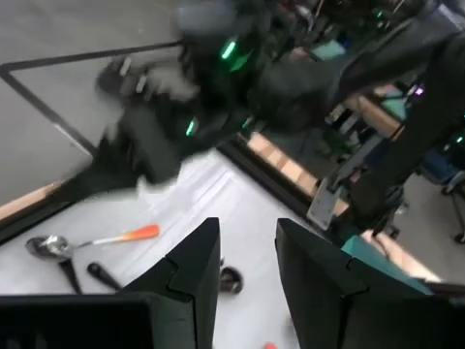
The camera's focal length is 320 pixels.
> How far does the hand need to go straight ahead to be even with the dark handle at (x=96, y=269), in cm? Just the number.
20.7
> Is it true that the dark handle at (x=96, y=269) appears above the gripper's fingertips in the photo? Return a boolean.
false
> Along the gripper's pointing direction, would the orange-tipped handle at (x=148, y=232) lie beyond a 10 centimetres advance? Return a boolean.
true
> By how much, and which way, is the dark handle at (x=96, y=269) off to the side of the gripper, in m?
0.154 to the left
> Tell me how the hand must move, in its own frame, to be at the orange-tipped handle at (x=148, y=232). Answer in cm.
10.9 to the left, 16.4 down and 28.7 forward
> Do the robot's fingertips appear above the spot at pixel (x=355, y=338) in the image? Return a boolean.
true
